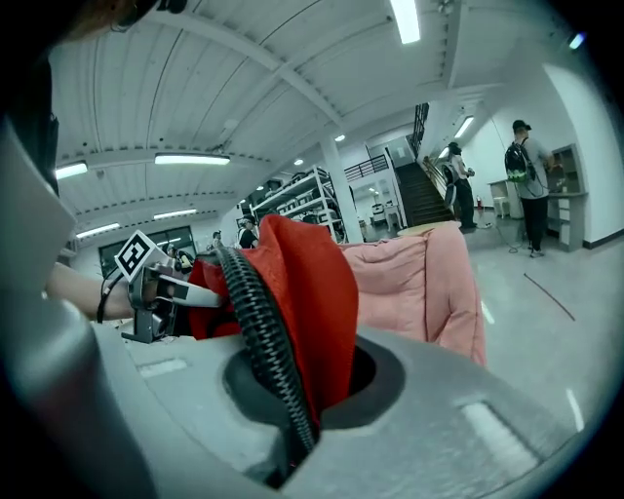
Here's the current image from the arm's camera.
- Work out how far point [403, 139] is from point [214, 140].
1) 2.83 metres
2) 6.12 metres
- 2
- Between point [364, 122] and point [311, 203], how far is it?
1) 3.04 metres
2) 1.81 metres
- 2
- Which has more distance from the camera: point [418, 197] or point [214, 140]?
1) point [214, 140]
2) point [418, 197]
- 2
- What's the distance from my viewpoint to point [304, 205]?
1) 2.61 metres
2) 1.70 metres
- 1
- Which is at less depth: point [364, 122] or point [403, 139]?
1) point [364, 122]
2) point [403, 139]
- 1
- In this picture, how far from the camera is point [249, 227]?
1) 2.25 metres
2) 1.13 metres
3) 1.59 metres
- 1
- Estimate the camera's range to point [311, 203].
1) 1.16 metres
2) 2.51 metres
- 2
